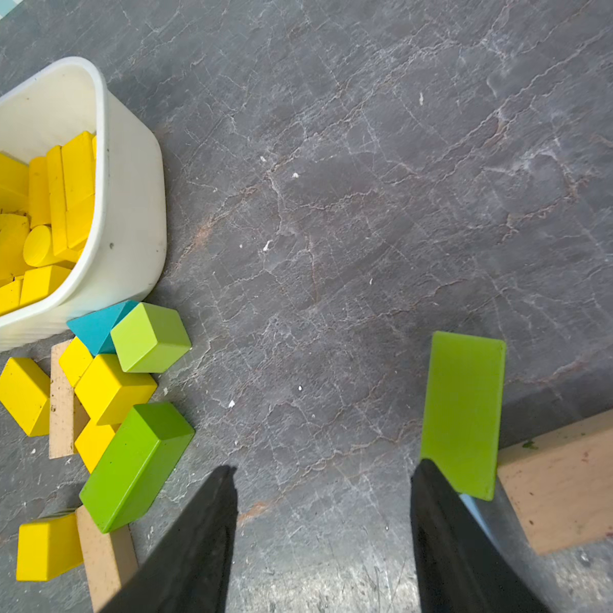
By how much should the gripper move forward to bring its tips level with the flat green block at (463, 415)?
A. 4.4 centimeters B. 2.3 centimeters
A.
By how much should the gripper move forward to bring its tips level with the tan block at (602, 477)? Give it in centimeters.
2.0 centimeters
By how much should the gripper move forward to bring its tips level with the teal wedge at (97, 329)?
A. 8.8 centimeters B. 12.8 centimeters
B.
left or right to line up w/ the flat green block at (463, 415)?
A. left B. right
B.
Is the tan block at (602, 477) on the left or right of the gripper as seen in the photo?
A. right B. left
A.
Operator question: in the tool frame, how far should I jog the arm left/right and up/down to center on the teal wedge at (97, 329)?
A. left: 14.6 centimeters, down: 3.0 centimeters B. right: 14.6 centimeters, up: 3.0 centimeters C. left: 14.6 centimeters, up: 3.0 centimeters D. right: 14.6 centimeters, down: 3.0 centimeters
A.
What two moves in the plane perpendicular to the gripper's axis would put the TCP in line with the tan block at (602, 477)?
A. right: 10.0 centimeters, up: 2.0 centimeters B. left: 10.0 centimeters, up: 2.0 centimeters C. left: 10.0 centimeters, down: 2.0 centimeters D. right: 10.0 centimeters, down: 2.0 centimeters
D.
